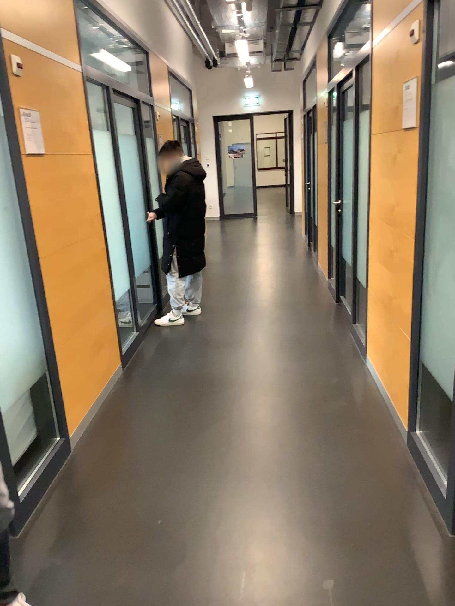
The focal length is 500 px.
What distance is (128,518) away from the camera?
2191mm

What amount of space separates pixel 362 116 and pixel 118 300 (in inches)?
99.3

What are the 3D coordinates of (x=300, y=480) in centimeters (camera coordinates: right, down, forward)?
(35, 87, 238)

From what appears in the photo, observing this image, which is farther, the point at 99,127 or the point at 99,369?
the point at 99,127

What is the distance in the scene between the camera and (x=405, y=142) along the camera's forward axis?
2559mm

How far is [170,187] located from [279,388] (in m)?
2.33

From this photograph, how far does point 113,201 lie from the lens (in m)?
3.83

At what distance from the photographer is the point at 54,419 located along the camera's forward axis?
258 cm

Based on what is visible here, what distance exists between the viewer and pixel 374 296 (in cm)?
329

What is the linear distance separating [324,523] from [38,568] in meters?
1.16

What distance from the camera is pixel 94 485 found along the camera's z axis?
95.9 inches

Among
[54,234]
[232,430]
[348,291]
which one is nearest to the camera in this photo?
[54,234]

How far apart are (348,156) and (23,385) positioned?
11.5ft

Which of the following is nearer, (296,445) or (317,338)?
(296,445)

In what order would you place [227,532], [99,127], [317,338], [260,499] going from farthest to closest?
[317,338], [99,127], [260,499], [227,532]

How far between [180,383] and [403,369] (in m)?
1.56

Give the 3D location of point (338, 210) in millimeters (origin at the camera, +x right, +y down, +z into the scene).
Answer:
(1105, -843, 4953)

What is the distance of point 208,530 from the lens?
2.09m

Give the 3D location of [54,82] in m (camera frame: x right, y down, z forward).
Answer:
(-0.92, -1.15, 2.70)

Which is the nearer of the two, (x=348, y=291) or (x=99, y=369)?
(x=99, y=369)

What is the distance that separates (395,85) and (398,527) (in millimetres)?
2162

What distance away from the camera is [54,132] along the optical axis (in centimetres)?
269

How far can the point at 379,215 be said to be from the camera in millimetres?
3139
